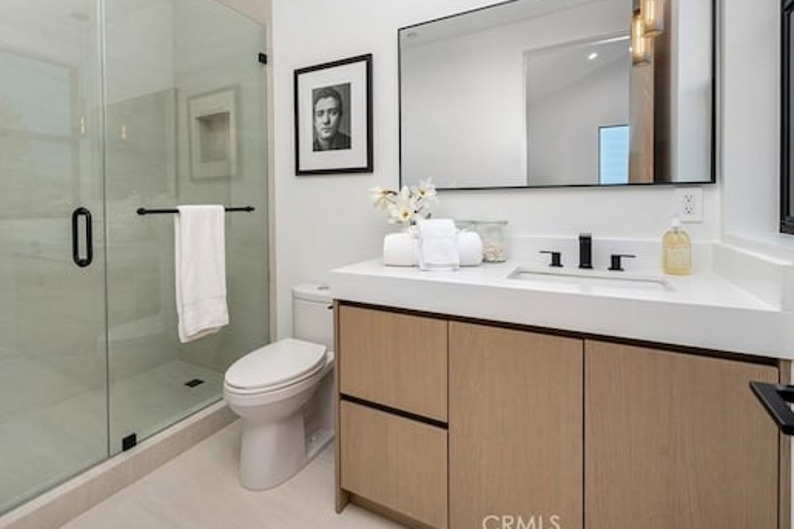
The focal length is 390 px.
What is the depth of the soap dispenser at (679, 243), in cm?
126.9
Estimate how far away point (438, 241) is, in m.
1.395
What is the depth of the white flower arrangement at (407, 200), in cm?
159.0
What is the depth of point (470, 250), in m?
1.463
